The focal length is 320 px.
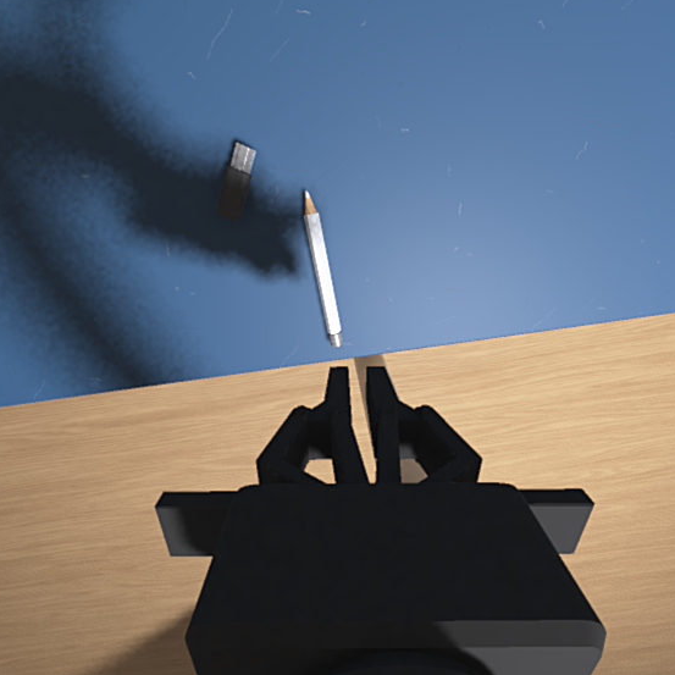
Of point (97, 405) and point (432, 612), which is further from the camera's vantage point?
point (97, 405)

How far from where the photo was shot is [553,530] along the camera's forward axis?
94 millimetres

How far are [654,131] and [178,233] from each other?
34.7cm

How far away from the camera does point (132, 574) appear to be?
1.461m

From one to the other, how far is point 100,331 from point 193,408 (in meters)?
0.958

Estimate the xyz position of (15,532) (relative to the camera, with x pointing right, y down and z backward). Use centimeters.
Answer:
(-131.0, 79.4, -132.9)

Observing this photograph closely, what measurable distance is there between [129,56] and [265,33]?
0.084 m

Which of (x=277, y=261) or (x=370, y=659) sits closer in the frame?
(x=370, y=659)

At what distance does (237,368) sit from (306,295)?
9.0cm

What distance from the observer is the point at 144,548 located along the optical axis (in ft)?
4.594

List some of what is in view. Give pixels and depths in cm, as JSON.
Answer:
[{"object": "plug", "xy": [236, 183], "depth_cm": 21.7}, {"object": "pencil", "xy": [322, 271], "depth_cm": 24.5}]

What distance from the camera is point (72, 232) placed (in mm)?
235

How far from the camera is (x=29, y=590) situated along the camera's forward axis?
1.471m

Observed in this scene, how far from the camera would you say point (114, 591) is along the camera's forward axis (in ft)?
4.925

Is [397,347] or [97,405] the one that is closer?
[397,347]

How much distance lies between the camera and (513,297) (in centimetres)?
27.0

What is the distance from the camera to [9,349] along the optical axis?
0.880ft

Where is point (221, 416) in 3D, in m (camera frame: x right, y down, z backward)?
(-0.411, 0.281, -1.156)
